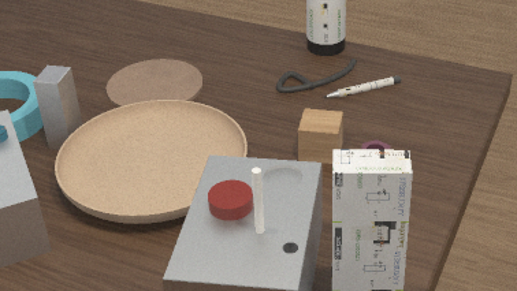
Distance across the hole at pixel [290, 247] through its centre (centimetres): 1
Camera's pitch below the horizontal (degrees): 37
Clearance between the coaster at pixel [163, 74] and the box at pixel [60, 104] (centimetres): 5
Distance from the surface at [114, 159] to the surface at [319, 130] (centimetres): 19
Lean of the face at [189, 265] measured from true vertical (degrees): 90
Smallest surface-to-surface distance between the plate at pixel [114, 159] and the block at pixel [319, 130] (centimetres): 5
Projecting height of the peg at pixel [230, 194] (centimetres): 1
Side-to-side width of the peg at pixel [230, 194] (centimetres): 3
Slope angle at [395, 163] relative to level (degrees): 0
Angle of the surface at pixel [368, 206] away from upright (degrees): 0
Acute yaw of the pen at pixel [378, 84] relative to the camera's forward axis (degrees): 73
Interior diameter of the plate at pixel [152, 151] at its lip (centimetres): 16
